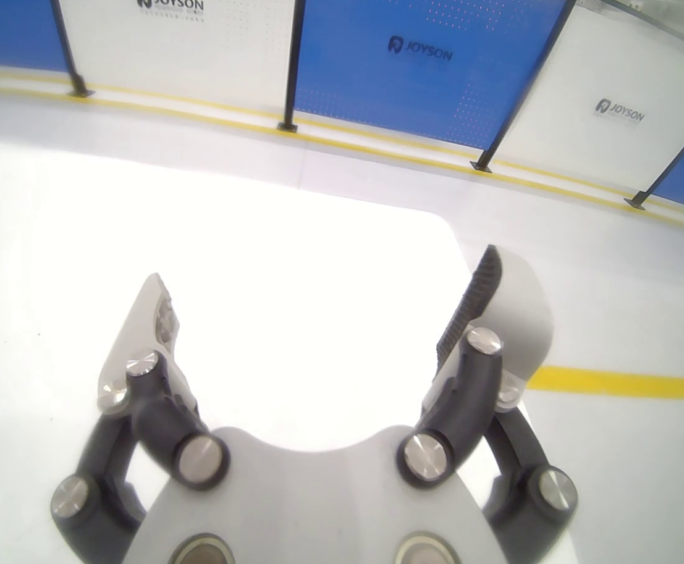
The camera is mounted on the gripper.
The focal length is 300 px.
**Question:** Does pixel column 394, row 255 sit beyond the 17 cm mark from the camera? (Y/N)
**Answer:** Y

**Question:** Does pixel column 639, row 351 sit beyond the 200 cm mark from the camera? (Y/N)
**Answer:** N

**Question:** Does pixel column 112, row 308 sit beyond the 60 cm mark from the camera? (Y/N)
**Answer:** N

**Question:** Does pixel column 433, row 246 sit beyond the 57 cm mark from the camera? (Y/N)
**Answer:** N

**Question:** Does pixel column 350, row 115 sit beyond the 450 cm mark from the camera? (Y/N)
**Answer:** N

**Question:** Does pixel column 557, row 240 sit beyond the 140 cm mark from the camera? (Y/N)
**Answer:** Y

